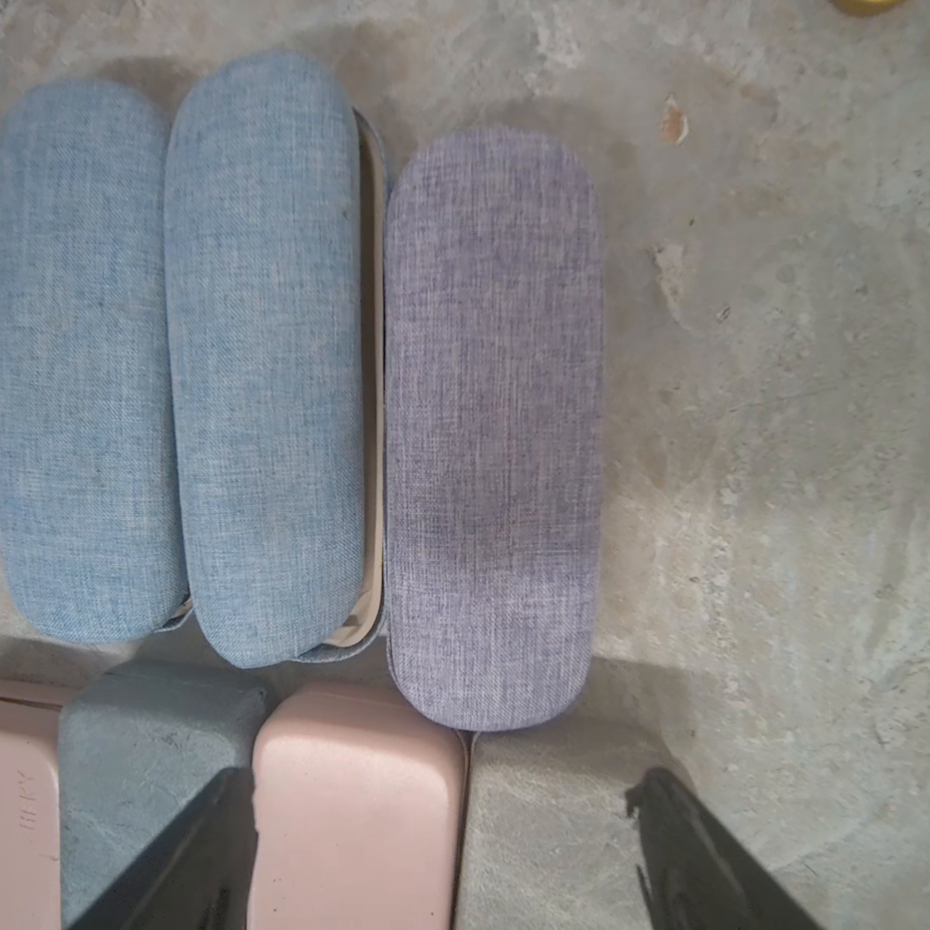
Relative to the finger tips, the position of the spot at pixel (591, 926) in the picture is lower.
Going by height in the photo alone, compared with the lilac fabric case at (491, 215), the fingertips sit lower.
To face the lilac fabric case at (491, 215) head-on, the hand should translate 0.012 m right and 0.087 m up.
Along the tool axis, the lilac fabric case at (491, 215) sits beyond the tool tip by 0.089 m.
